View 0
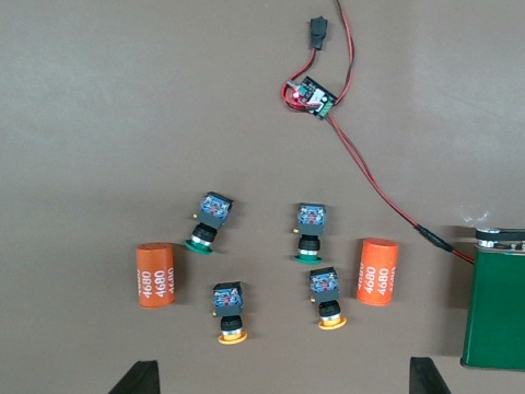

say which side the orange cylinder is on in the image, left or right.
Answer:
right
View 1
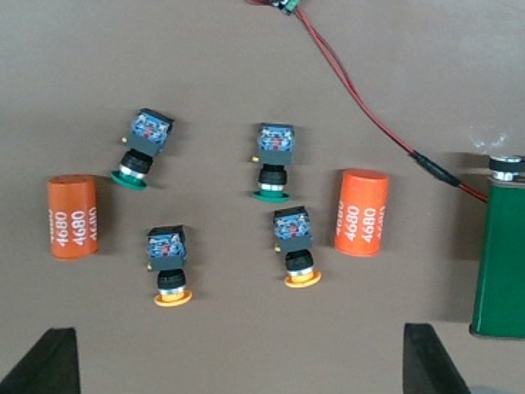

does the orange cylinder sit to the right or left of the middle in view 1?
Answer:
right
